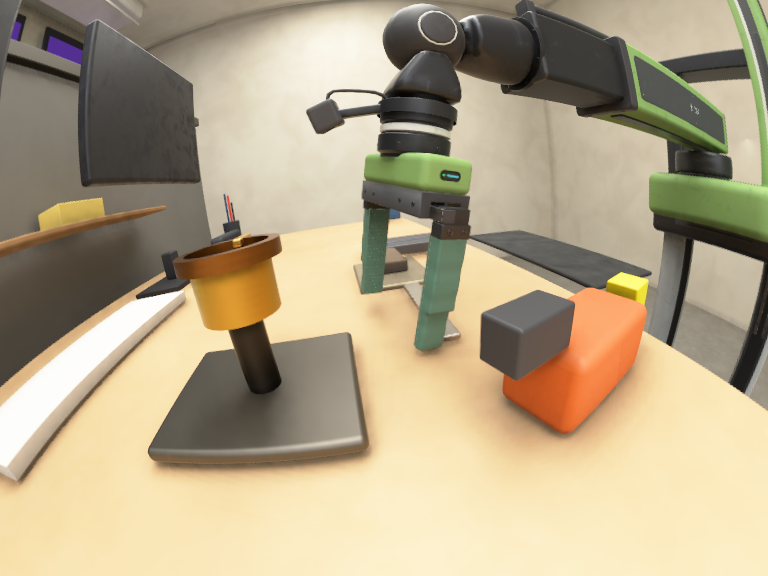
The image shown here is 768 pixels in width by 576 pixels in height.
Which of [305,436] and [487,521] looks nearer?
[487,521]

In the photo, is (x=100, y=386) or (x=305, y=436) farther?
(x=100, y=386)

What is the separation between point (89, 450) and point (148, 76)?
2.541ft

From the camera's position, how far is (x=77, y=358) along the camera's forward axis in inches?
9.43

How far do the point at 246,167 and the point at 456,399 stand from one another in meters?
2.961

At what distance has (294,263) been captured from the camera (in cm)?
64.9

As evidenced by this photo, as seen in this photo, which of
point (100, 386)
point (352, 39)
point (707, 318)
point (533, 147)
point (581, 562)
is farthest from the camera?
point (533, 147)

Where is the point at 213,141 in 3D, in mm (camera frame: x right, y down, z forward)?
(-1641, -1410, 2384)

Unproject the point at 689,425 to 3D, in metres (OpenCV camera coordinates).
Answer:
(0.195, 0.088, 0.109)

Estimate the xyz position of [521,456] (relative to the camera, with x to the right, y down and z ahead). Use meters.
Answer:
(0.075, 0.092, 0.137)

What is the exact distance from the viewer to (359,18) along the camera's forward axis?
86.90 inches

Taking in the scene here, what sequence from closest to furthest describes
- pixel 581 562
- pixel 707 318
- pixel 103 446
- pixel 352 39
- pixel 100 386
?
1. pixel 581 562
2. pixel 103 446
3. pixel 100 386
4. pixel 707 318
5. pixel 352 39

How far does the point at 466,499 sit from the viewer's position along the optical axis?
0.392 ft

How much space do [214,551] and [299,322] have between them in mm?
269

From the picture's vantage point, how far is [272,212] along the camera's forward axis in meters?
2.712

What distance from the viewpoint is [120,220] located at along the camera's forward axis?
68.1 centimetres

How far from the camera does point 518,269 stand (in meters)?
0.438

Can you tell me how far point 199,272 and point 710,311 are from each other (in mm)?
2813

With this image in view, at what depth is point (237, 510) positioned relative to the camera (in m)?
0.118

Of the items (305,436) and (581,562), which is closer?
(581,562)

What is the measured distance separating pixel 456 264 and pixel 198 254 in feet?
0.612

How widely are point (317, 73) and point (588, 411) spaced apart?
3150 mm

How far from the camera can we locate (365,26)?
7.379ft
